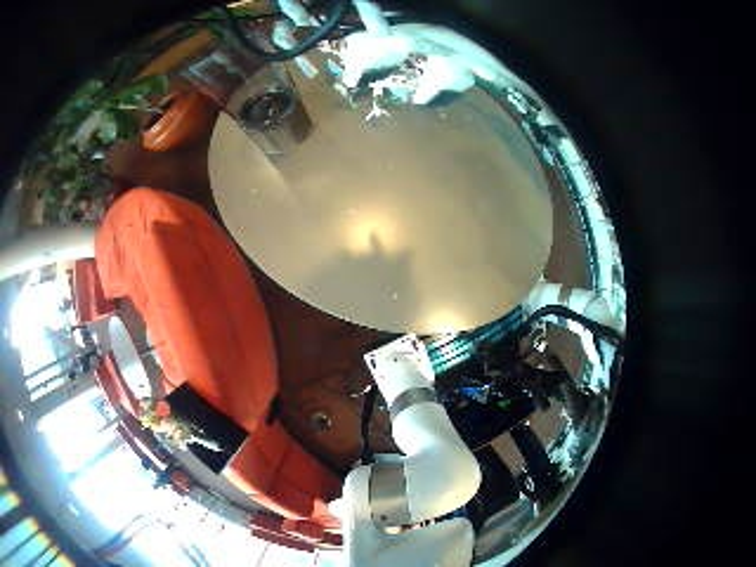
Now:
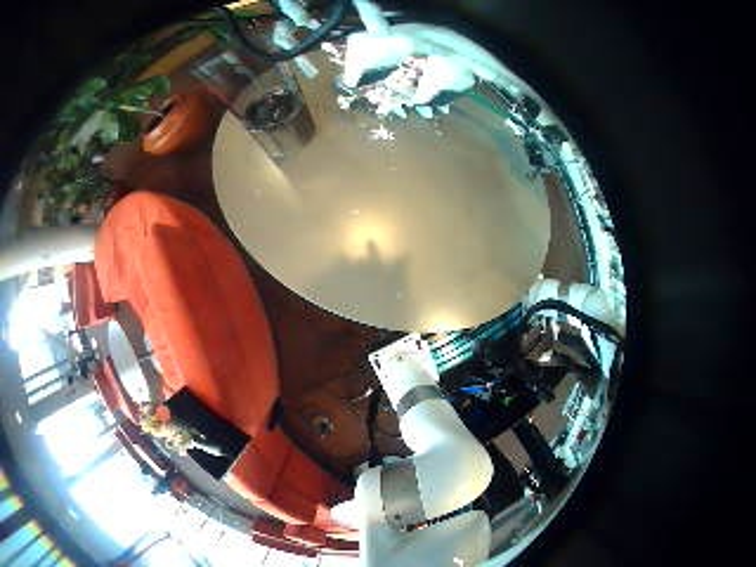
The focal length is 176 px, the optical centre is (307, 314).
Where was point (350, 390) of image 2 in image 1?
[349, 387]
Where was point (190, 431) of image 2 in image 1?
[189, 426]
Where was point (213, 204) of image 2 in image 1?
[211, 202]
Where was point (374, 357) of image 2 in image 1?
[370, 357]
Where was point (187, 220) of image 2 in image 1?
[187, 217]
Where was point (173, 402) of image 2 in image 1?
[173, 398]
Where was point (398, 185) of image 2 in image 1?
[397, 183]
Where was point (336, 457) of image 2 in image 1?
[334, 452]
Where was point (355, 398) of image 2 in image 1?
[354, 393]
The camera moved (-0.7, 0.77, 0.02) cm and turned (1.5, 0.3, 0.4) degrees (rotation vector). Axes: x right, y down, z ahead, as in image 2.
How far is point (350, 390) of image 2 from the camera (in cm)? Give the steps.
Same point in image 1: (349, 387)
Lens distortion: small
Corrected for the turn = (349, 387) rotated by (-1.5, -0.3, -0.4) degrees = (349, 392)
Parallax in y = 392 − 390 = 2 px, too small to triangulate
Depth by eye ≈ 111.6 cm
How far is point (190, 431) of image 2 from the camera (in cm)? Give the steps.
Same point in image 1: (189, 426)
Lens distortion: too large to triangulate
Depth by eye ≈ 52.4 cm
